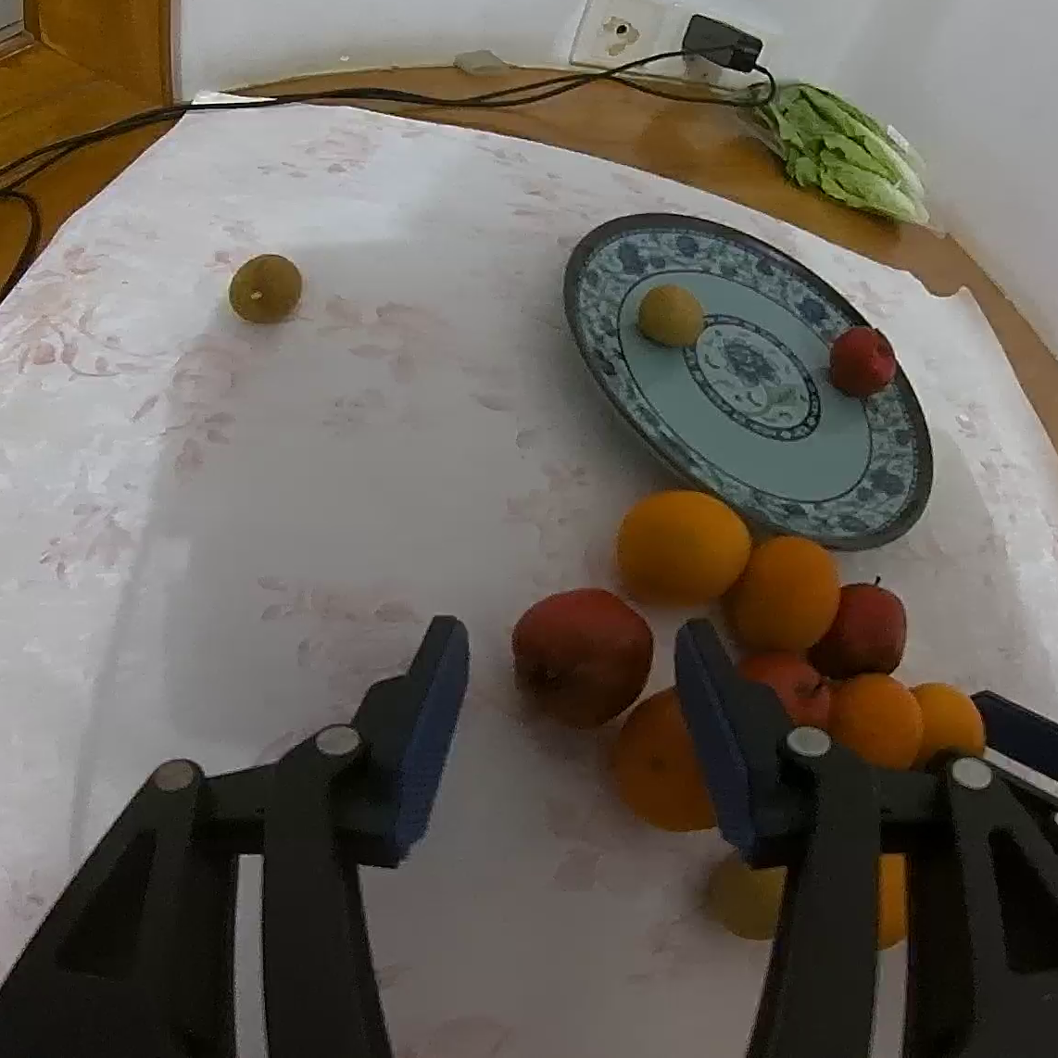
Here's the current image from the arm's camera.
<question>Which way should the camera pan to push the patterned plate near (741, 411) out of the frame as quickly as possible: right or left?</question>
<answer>Left</answer>
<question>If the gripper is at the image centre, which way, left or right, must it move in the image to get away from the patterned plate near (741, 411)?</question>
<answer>Left</answer>
